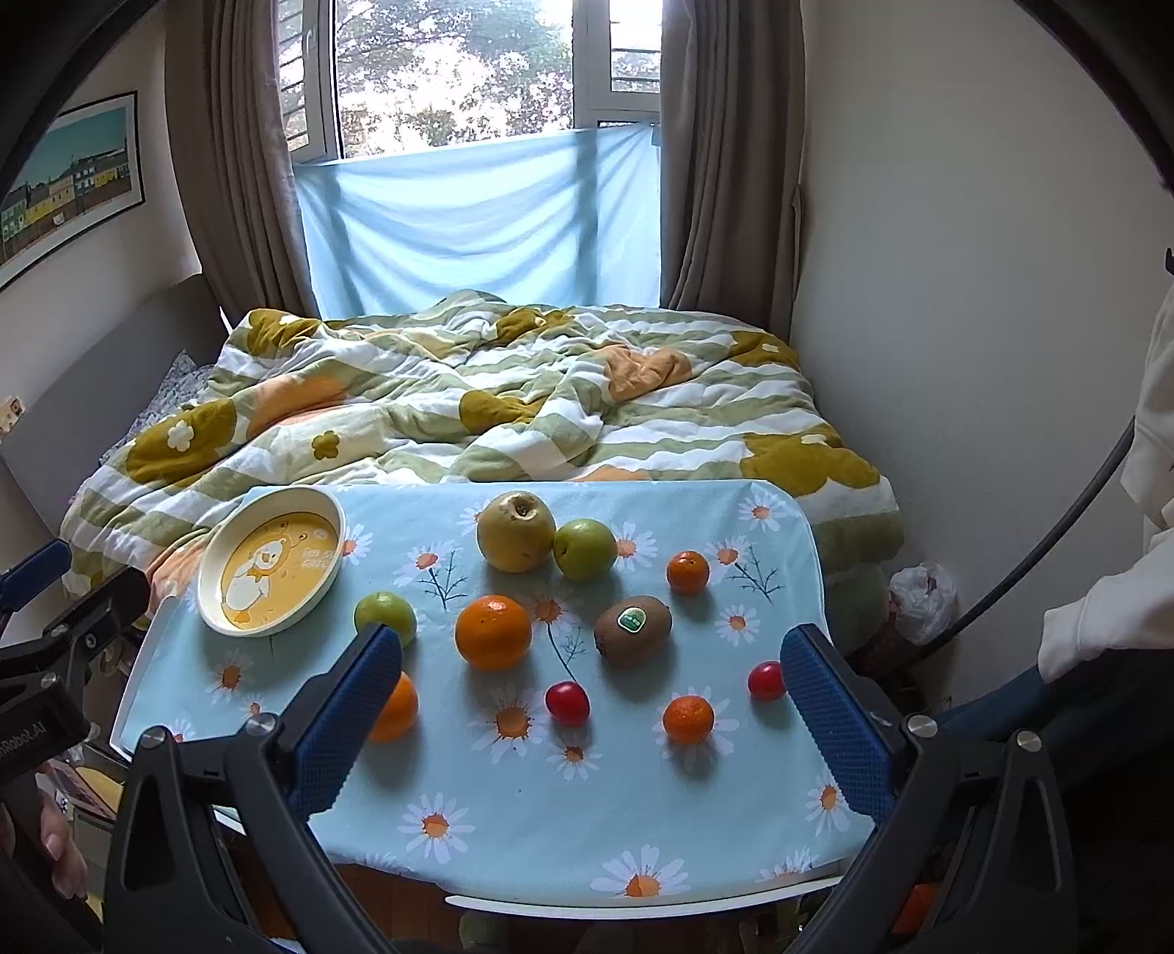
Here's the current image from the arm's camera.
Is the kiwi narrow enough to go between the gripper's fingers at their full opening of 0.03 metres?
no

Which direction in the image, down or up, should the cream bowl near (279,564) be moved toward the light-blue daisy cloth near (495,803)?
down

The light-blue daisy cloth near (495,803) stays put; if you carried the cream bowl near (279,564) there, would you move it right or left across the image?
right

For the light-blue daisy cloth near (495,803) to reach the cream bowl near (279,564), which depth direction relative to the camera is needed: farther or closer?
farther

